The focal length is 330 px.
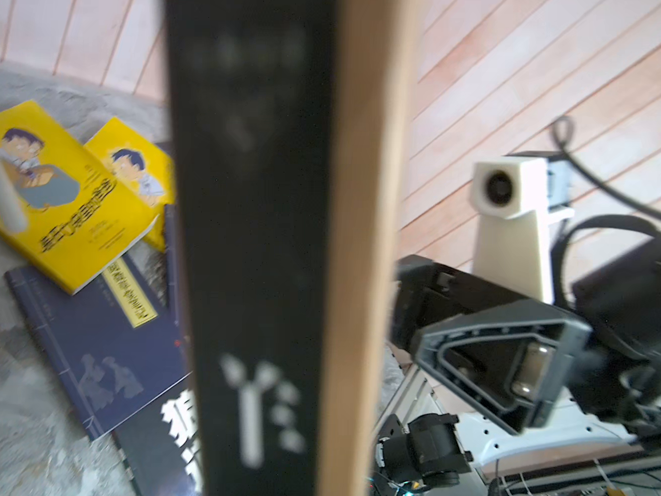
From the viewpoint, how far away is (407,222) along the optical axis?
2.791ft

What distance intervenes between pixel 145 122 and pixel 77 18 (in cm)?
16.2

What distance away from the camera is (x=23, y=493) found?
0.777 ft

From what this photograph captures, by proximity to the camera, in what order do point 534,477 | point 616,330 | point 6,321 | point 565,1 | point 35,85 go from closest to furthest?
point 616,330 → point 6,321 → point 35,85 → point 565,1 → point 534,477

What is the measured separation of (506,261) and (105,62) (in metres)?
0.642

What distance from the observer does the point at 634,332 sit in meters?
0.222

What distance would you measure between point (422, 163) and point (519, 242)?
0.631m

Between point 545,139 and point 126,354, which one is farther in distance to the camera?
point 545,139

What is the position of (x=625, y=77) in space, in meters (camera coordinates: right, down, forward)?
(0.495, -0.273, 0.653)

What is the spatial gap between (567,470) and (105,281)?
0.872 metres

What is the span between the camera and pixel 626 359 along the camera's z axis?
0.745ft

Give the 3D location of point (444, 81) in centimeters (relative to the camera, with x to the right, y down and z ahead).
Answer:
(23.8, -33.9, 76.9)

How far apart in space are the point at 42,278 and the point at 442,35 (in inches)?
32.76

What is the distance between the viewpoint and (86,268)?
0.343m

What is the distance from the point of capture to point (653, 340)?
0.718 ft

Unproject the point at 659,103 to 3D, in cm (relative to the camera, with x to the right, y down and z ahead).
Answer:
(53.4, -22.5, 64.1)

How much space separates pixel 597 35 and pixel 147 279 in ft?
2.748

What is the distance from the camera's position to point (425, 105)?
2.600 feet

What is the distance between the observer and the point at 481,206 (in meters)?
0.227

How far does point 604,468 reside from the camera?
2.251 feet

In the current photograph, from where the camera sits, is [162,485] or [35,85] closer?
[162,485]

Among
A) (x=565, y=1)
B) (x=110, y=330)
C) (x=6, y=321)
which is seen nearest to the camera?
(x=6, y=321)

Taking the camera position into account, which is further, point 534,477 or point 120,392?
point 534,477
